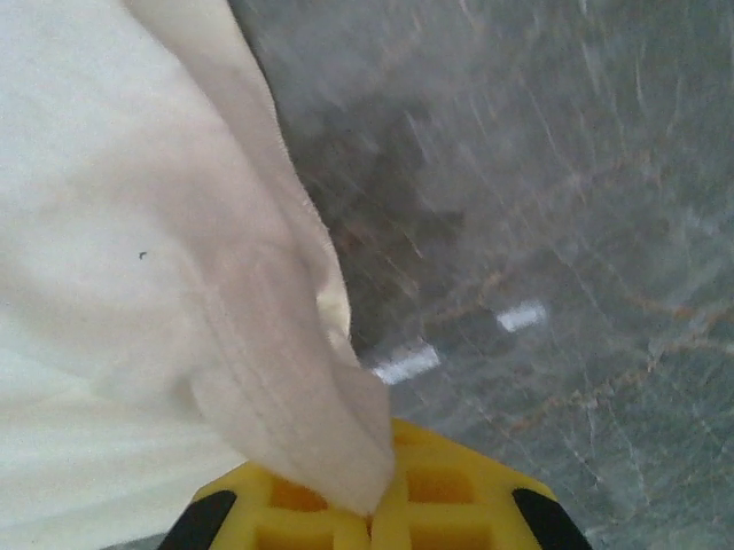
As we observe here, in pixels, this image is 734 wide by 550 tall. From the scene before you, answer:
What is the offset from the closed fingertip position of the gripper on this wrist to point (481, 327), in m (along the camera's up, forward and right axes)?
(0.018, 0.043, 0.033)

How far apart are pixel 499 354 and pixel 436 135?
6.9cm

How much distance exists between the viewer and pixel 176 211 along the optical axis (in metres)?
0.121

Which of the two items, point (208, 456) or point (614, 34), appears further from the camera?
point (208, 456)

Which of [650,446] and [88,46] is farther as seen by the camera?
[650,446]

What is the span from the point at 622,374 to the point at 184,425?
13.7cm

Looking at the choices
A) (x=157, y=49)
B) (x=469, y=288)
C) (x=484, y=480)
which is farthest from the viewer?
(x=469, y=288)

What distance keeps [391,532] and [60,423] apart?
0.422ft

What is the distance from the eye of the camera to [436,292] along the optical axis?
13.3 centimetres

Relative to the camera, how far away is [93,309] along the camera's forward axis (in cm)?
12.7

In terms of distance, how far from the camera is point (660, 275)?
131mm

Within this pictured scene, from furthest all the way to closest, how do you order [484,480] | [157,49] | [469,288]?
[469,288]
[157,49]
[484,480]

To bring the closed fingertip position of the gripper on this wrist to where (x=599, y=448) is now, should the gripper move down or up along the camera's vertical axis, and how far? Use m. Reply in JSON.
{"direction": "down", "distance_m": 0.024}

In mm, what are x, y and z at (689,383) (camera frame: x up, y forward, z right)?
(-36, 141, 101)

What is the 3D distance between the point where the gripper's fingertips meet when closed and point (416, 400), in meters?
0.053

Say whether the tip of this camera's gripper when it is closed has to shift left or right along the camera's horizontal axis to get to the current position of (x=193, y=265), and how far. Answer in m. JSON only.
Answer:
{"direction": "left", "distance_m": 0.049}

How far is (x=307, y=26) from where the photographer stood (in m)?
0.112

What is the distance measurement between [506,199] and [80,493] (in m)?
0.163

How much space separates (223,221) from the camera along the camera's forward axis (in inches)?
4.72

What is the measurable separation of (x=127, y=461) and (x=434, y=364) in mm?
102

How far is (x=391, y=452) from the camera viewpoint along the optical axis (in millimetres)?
75

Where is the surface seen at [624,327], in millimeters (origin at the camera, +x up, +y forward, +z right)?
(-17, 136, 77)

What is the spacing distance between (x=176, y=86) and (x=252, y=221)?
3.9 cm

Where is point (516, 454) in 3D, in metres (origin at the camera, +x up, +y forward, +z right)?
(-0.061, 0.149, 0.049)

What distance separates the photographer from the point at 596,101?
11.7cm

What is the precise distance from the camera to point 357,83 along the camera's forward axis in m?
0.116

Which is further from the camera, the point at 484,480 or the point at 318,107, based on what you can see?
the point at 318,107
